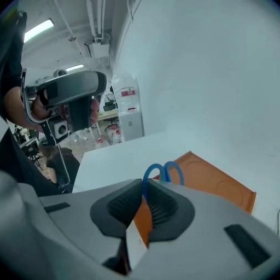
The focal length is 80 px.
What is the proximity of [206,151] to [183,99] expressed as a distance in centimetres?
28.5

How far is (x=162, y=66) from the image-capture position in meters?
0.43

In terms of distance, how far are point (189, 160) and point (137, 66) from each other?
1054 mm

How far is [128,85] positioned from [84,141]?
90.79 inches

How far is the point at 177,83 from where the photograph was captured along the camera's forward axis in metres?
0.38

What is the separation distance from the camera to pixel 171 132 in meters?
0.56

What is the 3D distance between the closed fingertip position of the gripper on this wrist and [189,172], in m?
0.17

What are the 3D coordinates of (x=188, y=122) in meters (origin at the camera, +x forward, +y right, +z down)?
(0.397, 0.255, -0.095)

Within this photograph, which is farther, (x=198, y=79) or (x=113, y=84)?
(x=113, y=84)

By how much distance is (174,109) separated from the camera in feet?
1.52

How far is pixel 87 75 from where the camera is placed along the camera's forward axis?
6.6 centimetres

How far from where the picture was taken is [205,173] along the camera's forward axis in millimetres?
178

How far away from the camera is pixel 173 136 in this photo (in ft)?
1.69

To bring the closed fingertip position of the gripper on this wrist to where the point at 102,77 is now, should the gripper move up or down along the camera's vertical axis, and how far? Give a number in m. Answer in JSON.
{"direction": "up", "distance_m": 0.124}

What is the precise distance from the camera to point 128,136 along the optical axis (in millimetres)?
1076

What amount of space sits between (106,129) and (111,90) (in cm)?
131.7

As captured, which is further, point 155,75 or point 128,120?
point 128,120

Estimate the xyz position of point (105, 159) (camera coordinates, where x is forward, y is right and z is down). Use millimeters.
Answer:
(381, -166, 97)

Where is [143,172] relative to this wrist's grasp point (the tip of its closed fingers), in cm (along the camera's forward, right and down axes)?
(19.1, 1.4, 7.1)

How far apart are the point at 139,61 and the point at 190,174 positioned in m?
1.03

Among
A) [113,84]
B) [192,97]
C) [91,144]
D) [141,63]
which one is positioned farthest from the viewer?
[91,144]

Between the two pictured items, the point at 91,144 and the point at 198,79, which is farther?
the point at 91,144

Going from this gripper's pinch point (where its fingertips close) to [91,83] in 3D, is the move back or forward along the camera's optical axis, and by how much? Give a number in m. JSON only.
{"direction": "back", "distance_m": 0.033}

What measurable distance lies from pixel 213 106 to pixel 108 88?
4.86m

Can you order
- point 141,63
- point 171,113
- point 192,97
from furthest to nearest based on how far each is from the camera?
point 141,63
point 171,113
point 192,97

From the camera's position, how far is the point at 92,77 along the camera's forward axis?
7.0cm

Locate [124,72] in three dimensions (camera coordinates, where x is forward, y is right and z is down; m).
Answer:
(0.811, -0.192, -0.810)
